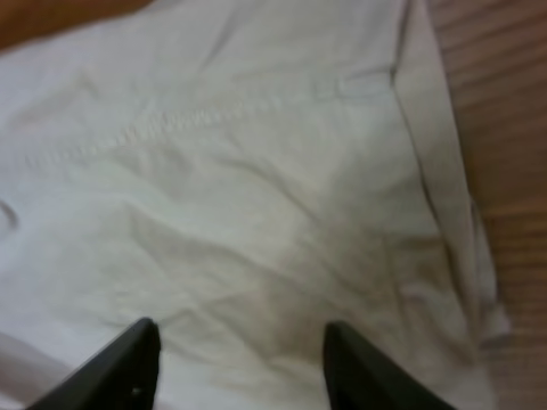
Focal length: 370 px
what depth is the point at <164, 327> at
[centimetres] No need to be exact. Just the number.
27
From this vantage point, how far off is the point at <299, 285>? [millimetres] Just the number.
238
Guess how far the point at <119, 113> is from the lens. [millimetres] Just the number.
249
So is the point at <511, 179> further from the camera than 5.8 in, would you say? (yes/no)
Yes.
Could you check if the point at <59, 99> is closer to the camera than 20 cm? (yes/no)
No.
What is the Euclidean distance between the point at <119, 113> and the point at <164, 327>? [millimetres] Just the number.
159
